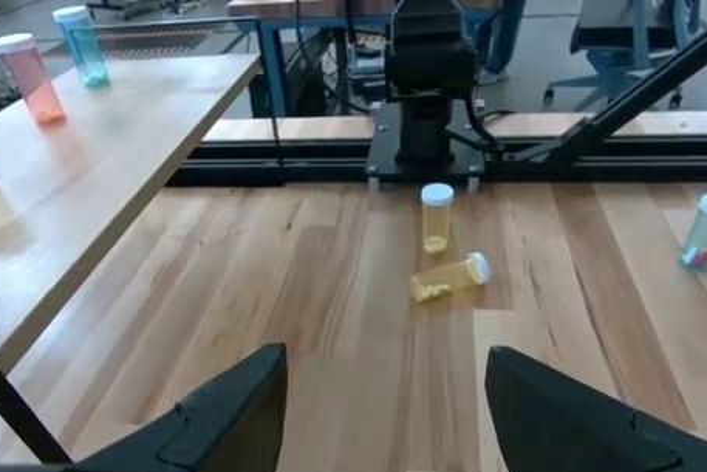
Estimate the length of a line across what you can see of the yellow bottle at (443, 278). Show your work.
Physical span ≈ 6.6 cm
Opposite edges: (410, 290), (488, 264)
Apparent span = √((488 - 410)² + (290 - 264)²) = 82 px
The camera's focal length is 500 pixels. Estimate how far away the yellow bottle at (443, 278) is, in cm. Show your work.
Distance from the camera = focal length · physical span / apparent span = 500 · 6.6 / 82 = 40.2 cm
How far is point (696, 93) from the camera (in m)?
2.514
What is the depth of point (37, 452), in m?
0.216
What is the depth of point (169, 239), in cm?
50.6
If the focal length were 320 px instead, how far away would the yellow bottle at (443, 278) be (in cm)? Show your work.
Distance from the camera = focal length · physical span / apparent span = 320 · 6.6 / 82 = 25.8 cm
